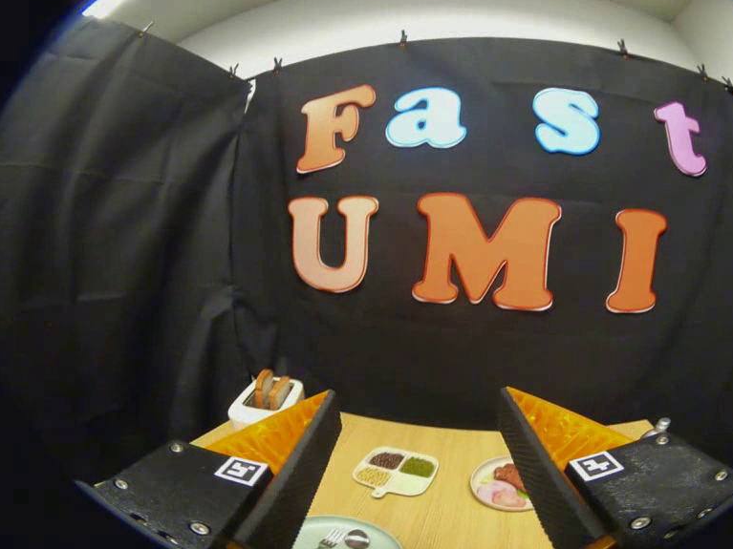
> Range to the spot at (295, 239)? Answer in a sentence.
From where the picture was taken, the spot at (295, 239) is about 100.4cm away.
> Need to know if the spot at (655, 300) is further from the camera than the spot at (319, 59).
No.
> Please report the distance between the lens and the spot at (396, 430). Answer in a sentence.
In camera coordinates, the spot at (396, 430) has a depth of 74.9cm.
